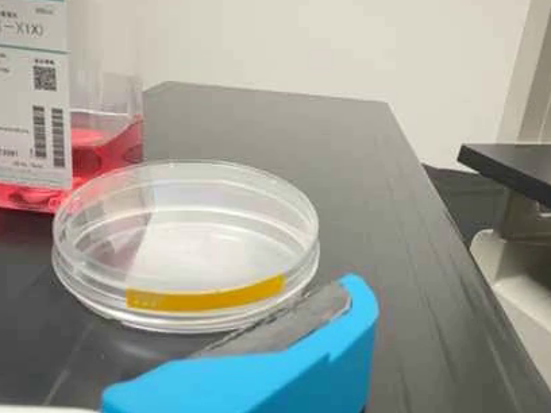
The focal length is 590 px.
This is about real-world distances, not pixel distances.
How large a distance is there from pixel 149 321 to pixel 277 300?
42 mm

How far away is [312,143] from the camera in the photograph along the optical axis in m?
0.44

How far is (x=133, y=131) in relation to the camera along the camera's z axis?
0.30 m

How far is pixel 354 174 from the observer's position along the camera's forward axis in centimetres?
37.0

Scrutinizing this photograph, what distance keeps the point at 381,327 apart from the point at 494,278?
21.9 cm

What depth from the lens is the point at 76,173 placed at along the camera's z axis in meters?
0.26

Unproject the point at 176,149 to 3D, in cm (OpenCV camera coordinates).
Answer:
(-6.6, -3.8, 39.3)

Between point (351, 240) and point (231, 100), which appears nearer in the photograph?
point (351, 240)

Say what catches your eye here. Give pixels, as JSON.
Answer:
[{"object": "dish", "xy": [187, 242]}]

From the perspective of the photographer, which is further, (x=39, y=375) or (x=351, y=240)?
(x=351, y=240)

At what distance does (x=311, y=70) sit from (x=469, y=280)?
0.87 meters

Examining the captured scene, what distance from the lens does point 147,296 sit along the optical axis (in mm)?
180

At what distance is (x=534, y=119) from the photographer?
0.41 m

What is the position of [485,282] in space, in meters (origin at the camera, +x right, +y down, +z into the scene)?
(0.086, 0.031, 0.238)

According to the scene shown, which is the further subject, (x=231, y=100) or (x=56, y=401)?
(x=231, y=100)

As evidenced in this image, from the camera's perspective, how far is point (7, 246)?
0.777 ft

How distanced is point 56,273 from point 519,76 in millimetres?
340

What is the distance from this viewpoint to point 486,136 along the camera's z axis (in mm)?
1062
